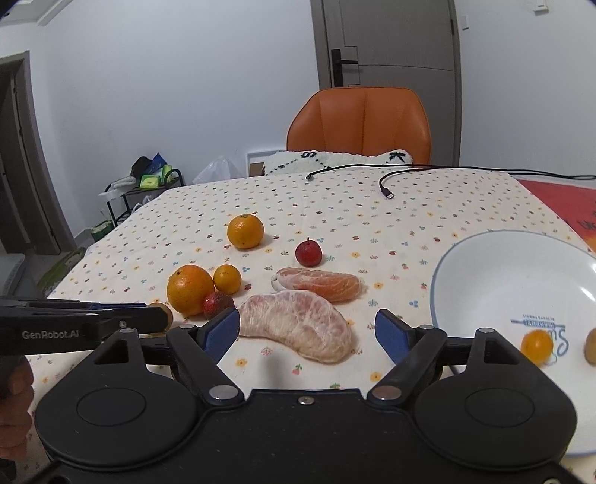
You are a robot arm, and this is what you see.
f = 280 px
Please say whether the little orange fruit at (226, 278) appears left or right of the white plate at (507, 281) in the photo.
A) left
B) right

A

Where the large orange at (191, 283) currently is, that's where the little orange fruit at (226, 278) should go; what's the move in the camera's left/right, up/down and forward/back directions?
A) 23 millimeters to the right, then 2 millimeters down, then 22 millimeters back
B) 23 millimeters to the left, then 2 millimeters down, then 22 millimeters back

B

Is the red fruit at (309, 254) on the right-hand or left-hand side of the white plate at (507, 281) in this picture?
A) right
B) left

B

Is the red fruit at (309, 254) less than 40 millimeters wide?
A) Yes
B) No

A

